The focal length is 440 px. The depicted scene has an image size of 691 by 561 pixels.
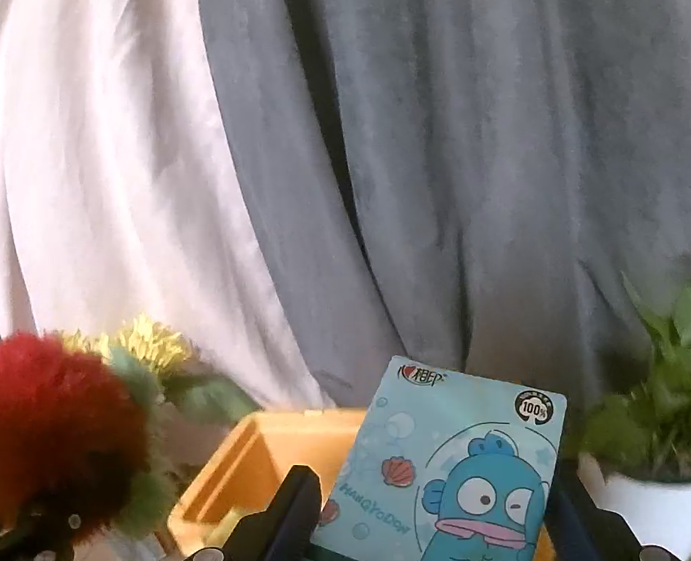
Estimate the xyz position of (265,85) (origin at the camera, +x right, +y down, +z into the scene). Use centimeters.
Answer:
(-7.9, -18.1, 37.5)

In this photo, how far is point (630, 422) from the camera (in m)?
0.234

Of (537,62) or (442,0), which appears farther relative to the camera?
(442,0)

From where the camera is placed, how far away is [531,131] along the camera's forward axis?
30.3cm

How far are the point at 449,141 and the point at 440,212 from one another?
6.9 centimetres

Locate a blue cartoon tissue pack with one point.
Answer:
[445, 507]

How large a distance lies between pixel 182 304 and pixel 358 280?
0.205 meters

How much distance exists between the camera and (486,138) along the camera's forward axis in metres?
0.323

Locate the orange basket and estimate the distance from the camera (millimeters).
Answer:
(253, 478), 402 millimeters

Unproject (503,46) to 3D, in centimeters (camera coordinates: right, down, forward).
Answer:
(11.1, -18.9, 29.3)

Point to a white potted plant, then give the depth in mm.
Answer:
[665, 457], 244 mm

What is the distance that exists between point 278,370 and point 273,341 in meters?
0.035

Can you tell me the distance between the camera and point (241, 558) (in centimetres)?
6.9

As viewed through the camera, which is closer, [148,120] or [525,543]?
[525,543]

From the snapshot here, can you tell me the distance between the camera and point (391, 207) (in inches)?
15.40

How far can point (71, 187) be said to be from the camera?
0.465 meters

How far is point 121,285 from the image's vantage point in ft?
1.636

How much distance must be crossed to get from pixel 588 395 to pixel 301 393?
0.334 metres

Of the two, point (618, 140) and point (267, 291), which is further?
point (267, 291)

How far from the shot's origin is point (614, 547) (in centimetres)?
5.8
